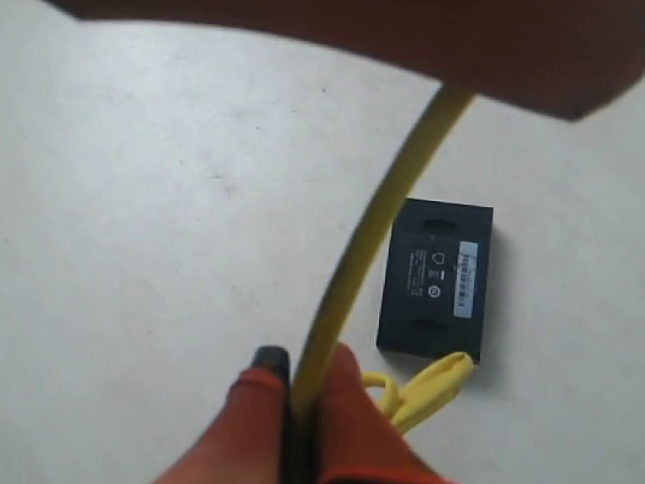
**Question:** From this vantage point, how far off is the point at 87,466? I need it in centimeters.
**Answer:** 33.5 centimeters.

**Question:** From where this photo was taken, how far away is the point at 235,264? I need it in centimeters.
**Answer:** 35.3 centimeters.

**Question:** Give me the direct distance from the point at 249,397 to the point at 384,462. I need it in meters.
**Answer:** 0.025 meters.

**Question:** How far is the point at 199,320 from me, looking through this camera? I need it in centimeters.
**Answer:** 34.7 centimeters.

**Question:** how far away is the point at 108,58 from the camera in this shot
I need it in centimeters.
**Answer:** 39.8 centimeters.

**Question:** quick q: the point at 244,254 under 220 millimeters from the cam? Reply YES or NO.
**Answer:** NO.

